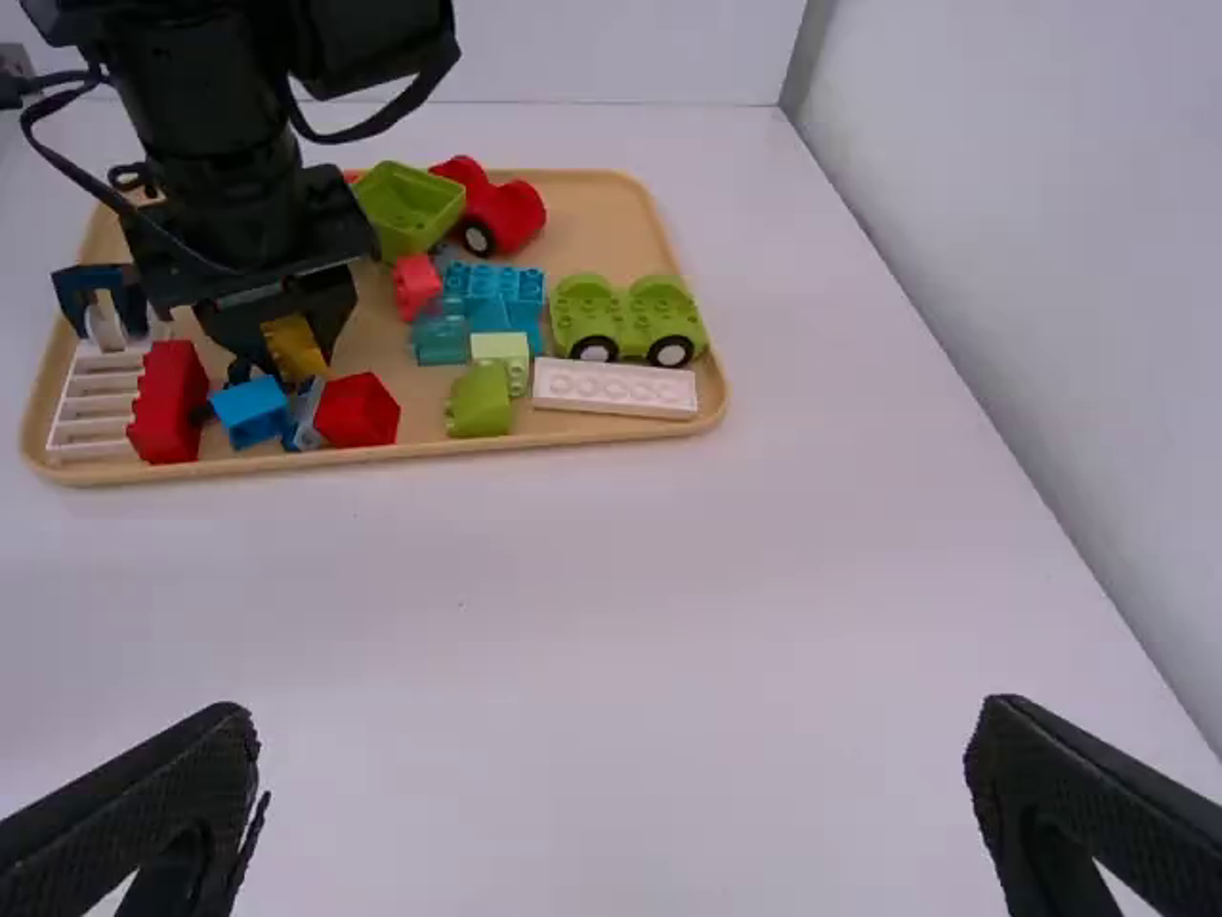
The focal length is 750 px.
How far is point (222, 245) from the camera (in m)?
0.319
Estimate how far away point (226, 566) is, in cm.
35.5
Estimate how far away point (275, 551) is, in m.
0.363
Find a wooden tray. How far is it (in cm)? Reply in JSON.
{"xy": [604, 228], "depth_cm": 55.3}
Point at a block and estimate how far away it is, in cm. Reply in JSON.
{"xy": [625, 390], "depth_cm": 43.8}
